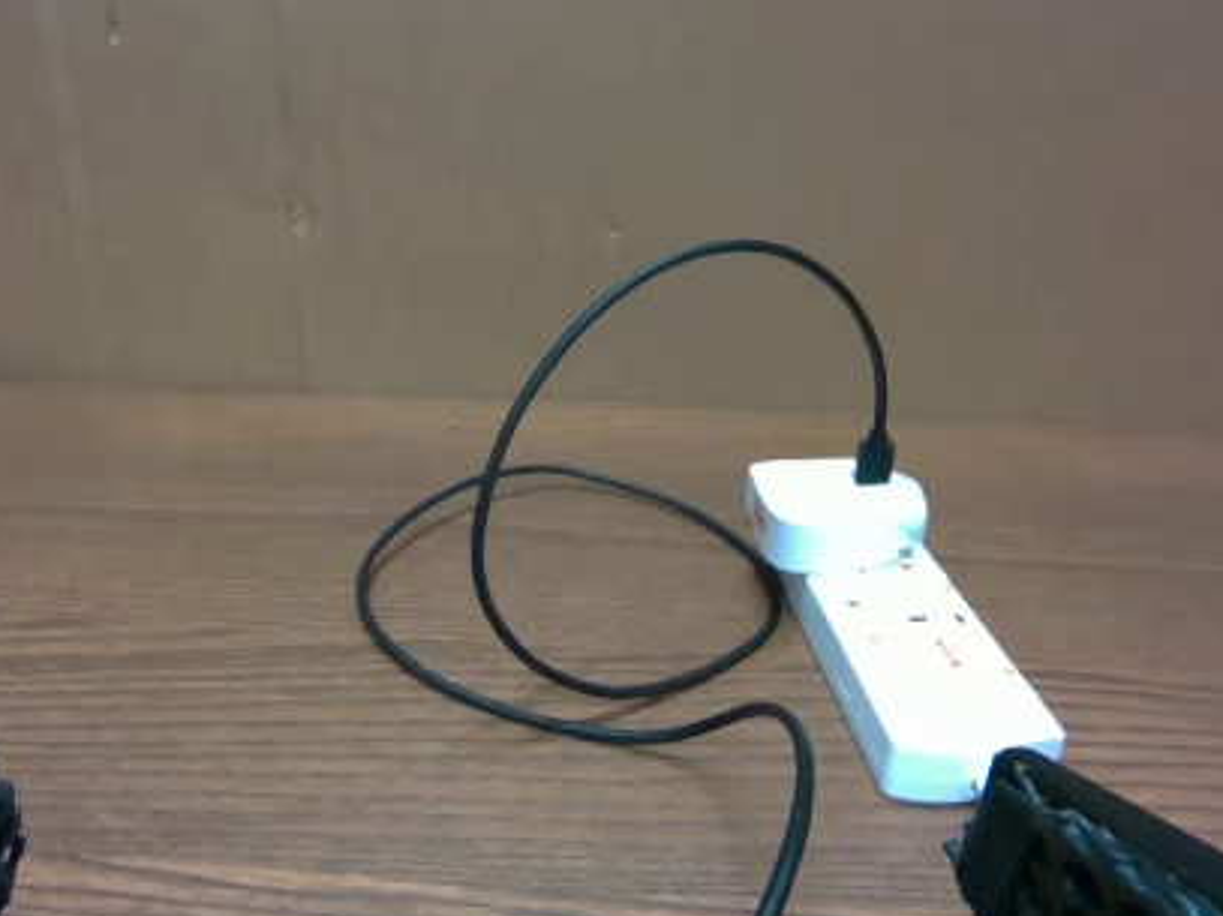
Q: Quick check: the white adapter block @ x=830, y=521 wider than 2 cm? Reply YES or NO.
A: YES
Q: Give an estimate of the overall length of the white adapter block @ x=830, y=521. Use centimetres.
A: Somewhere around 7.1 cm.
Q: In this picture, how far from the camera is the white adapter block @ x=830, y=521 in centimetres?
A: Depth: 39.7 cm.
